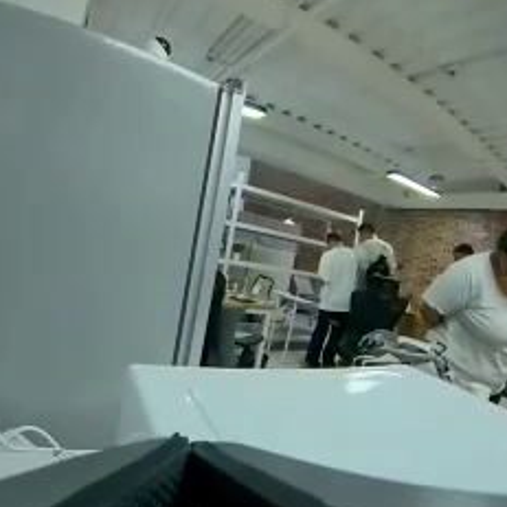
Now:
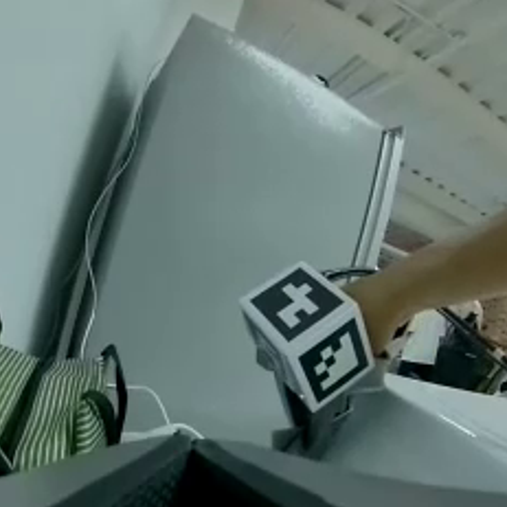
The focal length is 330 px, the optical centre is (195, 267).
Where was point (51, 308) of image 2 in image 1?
out of view
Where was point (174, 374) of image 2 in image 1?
[12, 377]
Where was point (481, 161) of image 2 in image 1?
[380, 110]
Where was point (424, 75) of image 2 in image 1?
[312, 29]
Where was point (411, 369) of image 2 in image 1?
[331, 318]
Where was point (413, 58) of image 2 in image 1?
[299, 12]
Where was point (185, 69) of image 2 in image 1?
out of view
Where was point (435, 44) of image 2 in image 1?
out of view
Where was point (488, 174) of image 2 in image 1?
[389, 123]
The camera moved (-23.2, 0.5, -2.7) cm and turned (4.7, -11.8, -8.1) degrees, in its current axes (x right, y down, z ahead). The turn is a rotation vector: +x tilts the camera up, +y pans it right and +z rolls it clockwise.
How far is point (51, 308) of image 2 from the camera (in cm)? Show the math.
In image 1: out of view, so can't triangulate
Depth ≈ 79.2 cm
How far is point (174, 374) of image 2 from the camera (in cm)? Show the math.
In image 1: (12, 377)
Lens distortion: too large to triangulate
Depth ≈ 68.5 cm
